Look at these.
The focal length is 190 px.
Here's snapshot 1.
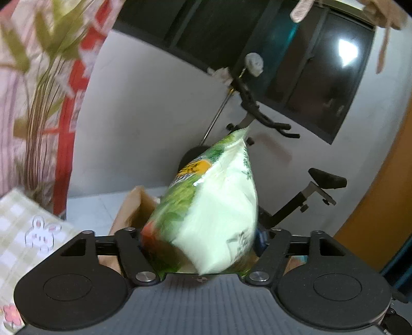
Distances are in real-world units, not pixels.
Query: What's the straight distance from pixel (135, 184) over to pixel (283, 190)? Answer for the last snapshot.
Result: My estimate is 1038 mm.
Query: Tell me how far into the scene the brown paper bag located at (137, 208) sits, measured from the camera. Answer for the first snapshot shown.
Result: Somewhere near 200 mm.
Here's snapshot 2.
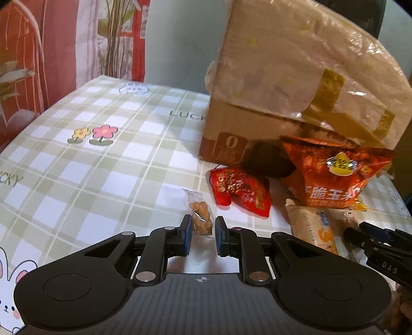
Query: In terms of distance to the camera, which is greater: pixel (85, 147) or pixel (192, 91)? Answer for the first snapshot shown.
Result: The more distant is pixel (192, 91).
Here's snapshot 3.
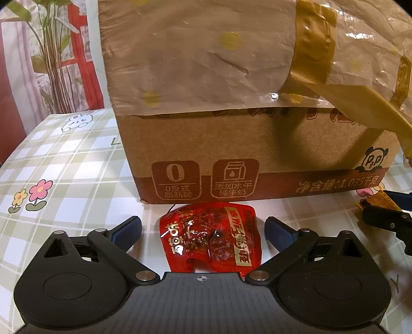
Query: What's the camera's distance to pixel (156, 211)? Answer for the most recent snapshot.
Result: Approximately 162 mm.
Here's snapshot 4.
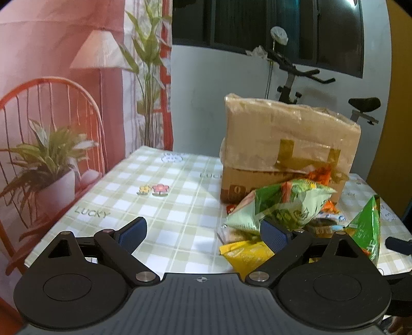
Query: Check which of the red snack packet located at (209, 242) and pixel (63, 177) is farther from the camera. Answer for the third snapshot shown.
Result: Pixel (63, 177).
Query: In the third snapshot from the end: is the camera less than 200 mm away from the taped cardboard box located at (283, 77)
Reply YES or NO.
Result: YES.
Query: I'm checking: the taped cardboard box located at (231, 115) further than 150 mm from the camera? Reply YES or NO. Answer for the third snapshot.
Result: NO.
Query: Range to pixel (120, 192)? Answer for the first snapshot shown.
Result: Close to 1260 mm.
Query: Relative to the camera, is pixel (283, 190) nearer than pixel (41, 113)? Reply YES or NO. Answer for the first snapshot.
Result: NO.
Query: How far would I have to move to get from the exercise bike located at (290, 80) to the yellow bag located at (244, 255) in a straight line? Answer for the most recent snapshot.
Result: 1383 mm
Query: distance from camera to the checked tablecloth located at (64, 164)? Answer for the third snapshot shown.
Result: The depth is 210 mm.
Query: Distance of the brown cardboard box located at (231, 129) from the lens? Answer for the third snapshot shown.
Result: It's 113 mm away.
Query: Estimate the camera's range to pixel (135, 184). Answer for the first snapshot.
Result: I'd estimate 1324 mm.
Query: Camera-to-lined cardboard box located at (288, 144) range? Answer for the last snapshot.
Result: Looks like 330 mm.
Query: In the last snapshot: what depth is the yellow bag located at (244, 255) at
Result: About 239 mm.
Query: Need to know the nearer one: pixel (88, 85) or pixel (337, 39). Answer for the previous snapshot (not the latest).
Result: Pixel (337, 39) is nearer.
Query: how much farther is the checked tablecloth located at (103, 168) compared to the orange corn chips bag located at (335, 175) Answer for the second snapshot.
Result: Looks like 58 mm.
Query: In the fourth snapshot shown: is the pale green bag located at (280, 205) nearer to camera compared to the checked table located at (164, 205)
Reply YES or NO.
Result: YES.
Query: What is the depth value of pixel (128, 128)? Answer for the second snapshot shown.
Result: The camera is 275 mm from pixel (128, 128).
